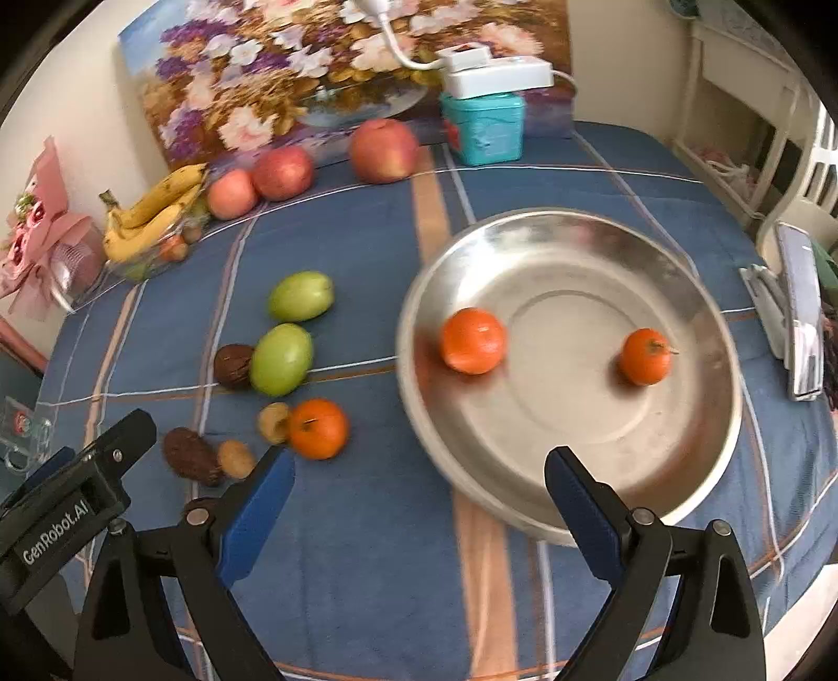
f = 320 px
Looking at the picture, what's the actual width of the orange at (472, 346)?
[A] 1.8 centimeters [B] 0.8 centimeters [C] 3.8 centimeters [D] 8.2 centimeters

[C] 3.8 centimeters

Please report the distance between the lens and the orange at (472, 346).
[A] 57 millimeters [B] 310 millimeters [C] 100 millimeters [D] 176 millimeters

[D] 176 millimeters

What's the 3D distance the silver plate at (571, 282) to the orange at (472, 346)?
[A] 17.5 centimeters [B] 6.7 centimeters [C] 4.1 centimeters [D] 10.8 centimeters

[D] 10.8 centimeters

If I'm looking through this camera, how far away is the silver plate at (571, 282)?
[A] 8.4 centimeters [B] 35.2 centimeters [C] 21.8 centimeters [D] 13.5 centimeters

[C] 21.8 centimeters

